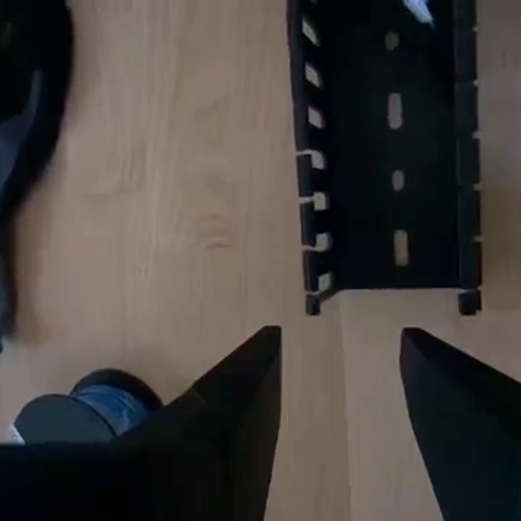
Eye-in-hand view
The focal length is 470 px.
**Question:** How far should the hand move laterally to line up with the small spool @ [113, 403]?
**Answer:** Estimate: 0.098 m to the left.

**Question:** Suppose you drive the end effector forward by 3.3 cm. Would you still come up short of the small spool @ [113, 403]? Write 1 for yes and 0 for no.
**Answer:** 1

